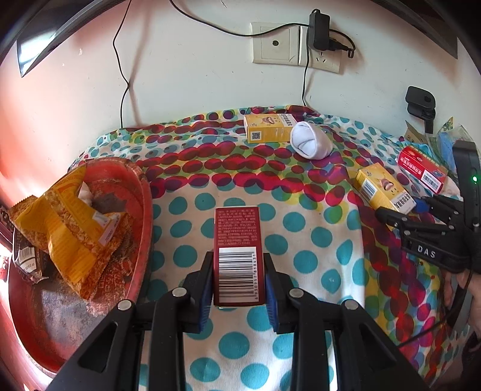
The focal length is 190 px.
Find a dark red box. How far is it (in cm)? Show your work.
Pixel: (237, 243)
Edge pixels: (214, 256), (262, 256)
Apparent size = 262 - 214 = 48 px
Physical size: about 2.6 cm
Distance = focal length * physical size / apparent size = 190 * 2.6 / 48 = 10.3 cm
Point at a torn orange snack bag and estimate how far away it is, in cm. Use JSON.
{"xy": [81, 238], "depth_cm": 12.1}
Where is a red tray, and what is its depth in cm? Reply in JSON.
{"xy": [126, 192], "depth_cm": 23.1}
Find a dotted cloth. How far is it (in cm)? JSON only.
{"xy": [199, 163], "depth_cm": 26.2}
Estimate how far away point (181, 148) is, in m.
0.29
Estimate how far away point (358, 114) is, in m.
0.31
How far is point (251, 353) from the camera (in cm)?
11.4
